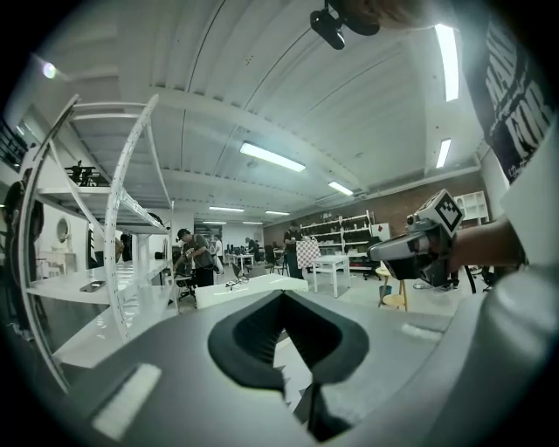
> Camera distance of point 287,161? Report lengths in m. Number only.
2.076
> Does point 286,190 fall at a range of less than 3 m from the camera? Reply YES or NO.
NO
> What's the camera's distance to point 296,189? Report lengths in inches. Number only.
168.5
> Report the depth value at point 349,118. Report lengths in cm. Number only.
150.1
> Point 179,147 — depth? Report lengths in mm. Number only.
1803
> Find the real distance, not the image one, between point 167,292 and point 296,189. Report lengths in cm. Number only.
415.3
